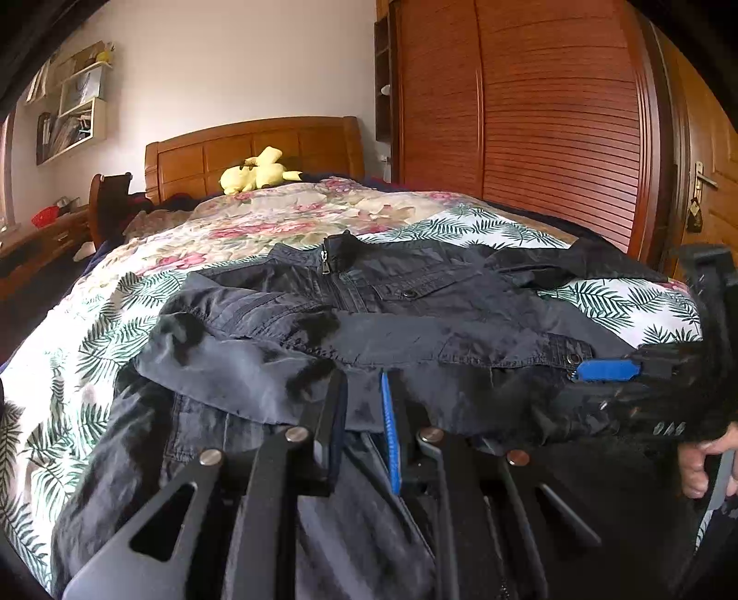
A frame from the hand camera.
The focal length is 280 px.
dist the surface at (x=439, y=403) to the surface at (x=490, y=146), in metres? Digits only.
1.122
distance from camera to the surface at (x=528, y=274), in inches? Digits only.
14.3
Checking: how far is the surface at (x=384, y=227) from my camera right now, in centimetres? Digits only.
72.8
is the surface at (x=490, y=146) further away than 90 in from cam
no
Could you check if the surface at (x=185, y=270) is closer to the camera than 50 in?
yes
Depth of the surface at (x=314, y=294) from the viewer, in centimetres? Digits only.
38.9
